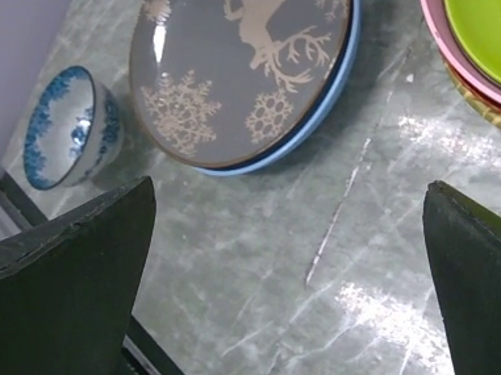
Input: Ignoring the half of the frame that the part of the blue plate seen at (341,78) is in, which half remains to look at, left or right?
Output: left
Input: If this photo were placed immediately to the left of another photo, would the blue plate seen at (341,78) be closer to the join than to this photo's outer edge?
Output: yes
